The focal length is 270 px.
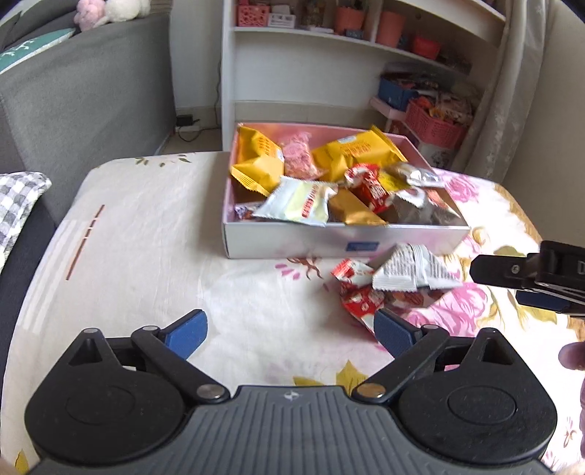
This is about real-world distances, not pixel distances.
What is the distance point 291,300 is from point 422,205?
0.495 feet

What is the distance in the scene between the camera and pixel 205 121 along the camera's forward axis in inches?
39.96

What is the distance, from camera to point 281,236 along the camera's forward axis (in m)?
0.231

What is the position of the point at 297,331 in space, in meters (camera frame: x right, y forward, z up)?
(0.006, 0.212, -0.066)

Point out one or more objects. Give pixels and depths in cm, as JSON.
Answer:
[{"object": "floral counter", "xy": [146, 227], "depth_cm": 26.2}]

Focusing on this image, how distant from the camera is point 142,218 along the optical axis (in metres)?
0.268

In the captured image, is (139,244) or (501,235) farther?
(501,235)

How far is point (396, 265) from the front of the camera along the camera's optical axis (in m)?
0.194

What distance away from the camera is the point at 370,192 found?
277 millimetres

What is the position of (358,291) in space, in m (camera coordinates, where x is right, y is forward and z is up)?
(0.055, 0.213, -0.034)

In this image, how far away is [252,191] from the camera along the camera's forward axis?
0.300 m

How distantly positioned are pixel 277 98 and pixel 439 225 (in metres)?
1.047

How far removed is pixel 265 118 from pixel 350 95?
0.401m

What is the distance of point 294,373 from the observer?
0.620ft

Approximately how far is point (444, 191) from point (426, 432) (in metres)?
0.310

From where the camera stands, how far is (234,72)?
0.865 meters

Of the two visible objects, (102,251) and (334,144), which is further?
(334,144)
